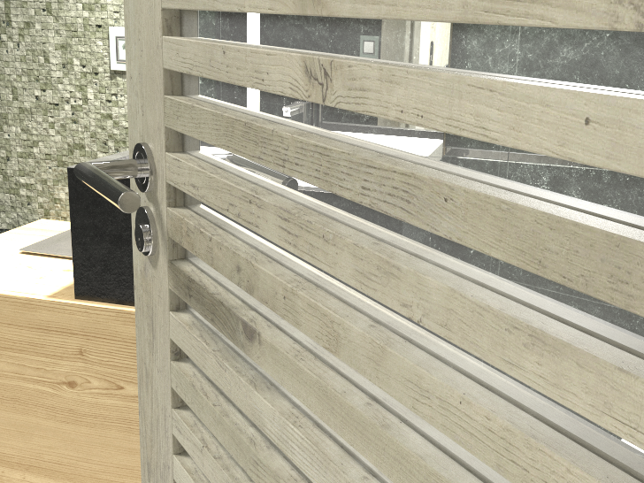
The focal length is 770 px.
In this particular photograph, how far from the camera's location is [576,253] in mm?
387

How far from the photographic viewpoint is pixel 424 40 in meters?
0.51

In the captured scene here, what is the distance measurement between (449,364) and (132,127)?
636 millimetres

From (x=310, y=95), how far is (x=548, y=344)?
29 cm

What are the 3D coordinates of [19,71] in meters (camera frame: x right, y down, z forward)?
(-0.94, -0.54, 2.53)

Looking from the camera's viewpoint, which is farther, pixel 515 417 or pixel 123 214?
pixel 123 214

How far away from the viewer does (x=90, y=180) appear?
2.91 ft

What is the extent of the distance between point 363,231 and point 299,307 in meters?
0.10

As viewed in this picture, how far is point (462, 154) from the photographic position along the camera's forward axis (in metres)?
0.49

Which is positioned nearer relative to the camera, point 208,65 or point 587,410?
point 587,410

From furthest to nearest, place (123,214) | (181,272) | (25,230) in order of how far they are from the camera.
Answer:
(25,230)
(123,214)
(181,272)

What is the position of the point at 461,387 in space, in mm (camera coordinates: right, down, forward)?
(90, 94, 493)

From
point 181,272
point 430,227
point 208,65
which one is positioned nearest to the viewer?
point 430,227

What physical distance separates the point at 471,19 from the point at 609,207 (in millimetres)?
135

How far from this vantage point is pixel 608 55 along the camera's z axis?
1.24ft

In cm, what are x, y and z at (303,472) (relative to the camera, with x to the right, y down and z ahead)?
(-2, 21, 70)

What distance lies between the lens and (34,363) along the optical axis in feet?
6.53

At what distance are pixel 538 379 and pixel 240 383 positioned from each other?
436mm

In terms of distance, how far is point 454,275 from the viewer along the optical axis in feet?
1.66

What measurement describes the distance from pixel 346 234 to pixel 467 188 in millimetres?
156

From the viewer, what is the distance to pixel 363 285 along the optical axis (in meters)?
0.57

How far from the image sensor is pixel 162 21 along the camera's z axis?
0.88 meters

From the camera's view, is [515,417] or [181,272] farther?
[181,272]
